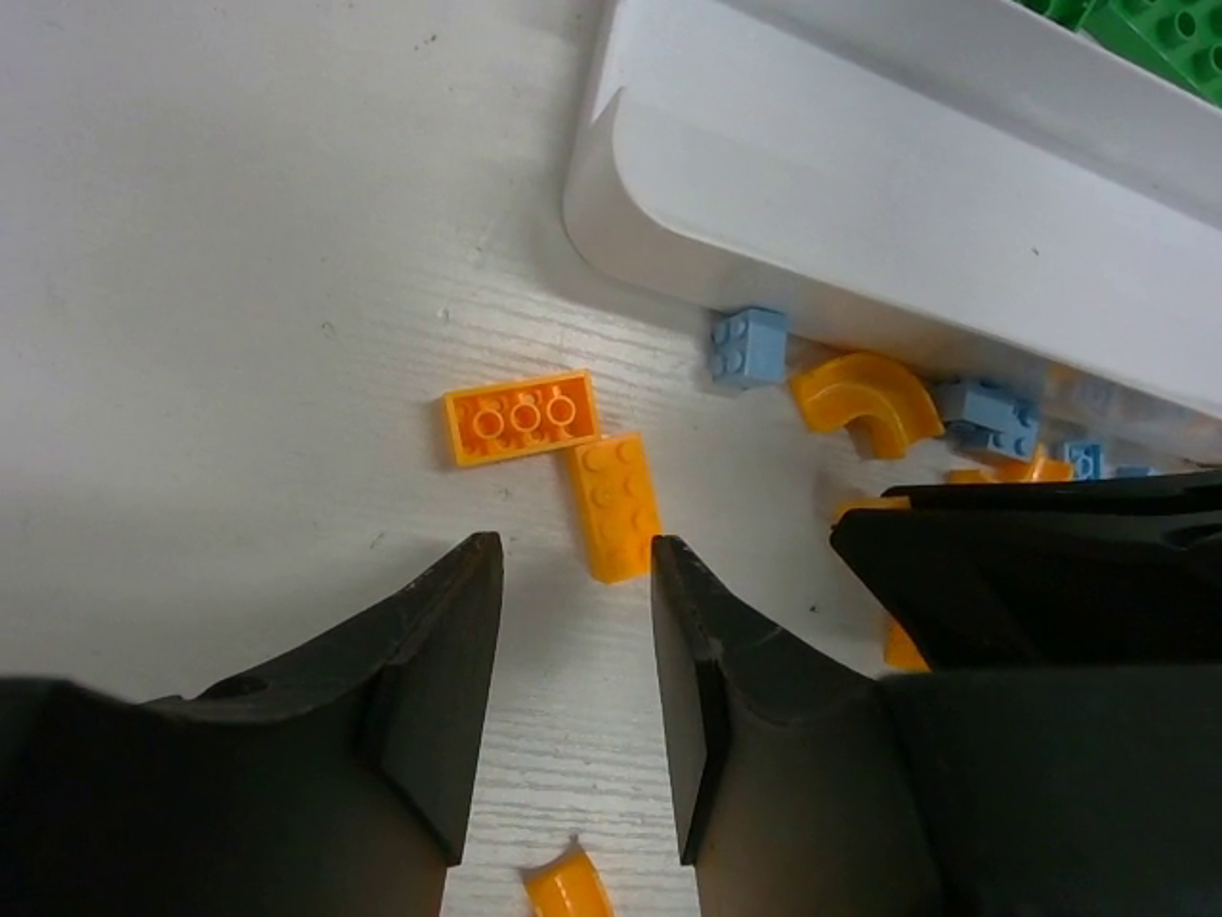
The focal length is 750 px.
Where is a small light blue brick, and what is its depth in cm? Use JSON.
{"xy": [749, 339], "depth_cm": 17.0}
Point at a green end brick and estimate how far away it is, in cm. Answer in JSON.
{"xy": [1165, 37], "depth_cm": 21.5}
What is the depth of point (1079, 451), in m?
0.22
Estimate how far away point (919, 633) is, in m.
0.17
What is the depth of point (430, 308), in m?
0.16
